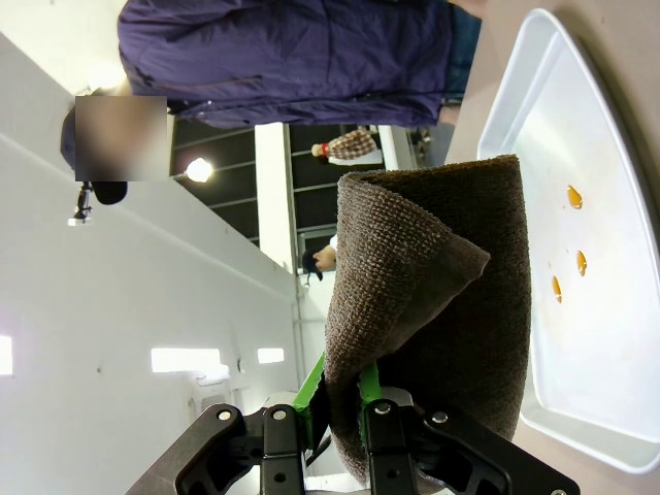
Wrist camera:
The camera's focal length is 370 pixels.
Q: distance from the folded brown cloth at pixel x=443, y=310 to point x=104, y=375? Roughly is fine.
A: 231 cm
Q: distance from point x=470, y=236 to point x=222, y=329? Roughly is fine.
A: 366 cm
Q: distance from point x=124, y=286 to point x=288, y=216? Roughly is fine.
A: 394 cm
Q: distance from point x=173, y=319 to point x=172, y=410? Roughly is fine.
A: 71 cm
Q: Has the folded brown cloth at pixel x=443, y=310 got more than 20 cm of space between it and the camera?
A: No
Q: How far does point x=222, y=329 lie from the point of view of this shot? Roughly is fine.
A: 353 cm
